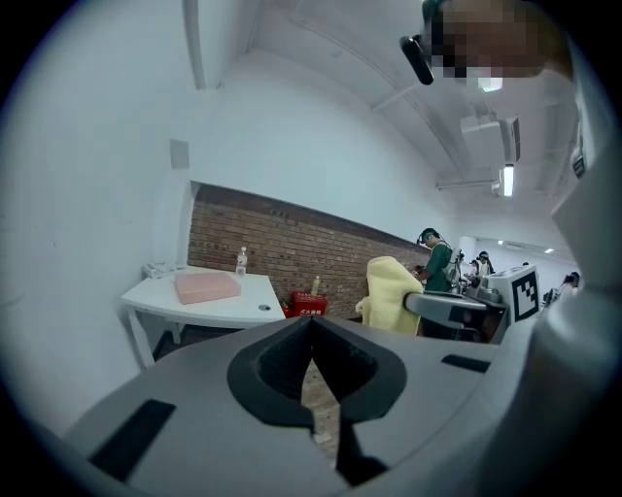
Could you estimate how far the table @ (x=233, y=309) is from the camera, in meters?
Approximately 0.64 m.
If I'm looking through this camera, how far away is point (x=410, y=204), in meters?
Approximately 2.06 m.
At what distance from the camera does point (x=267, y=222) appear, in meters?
Approximately 1.36 m.
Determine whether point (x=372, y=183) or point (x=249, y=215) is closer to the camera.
Point (x=249, y=215).
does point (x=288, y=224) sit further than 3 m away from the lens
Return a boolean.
False
